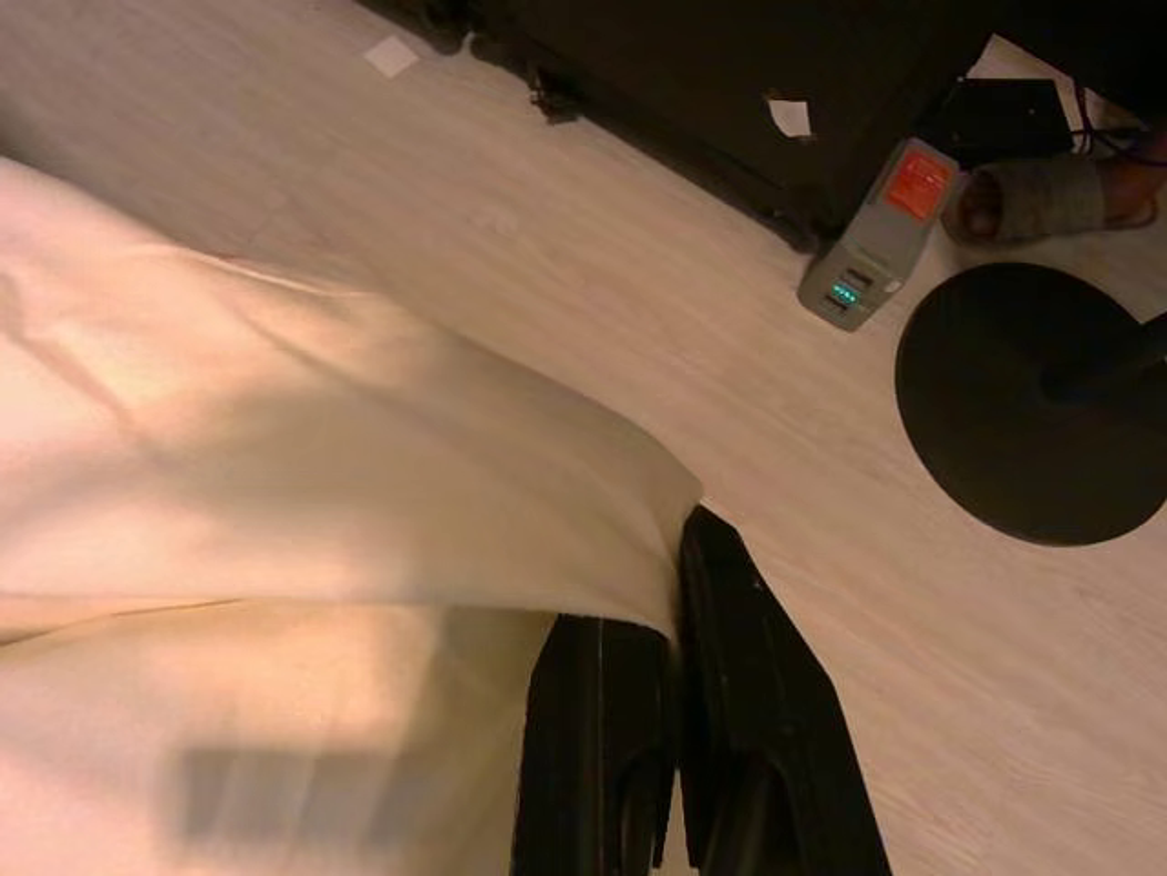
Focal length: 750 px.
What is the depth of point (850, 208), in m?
0.752
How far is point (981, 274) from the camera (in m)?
0.827
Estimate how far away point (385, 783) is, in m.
0.101
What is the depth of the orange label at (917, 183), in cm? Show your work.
Actual size ≈ 5.1 cm
Opposite edges: (895, 172), (942, 197)
Apparent size = √((942 − 895)² + (197 − 172)²) = 53 px
Depth = focal length × actual size / apparent size = 750 × 5.1 / 53 = 72.2 cm
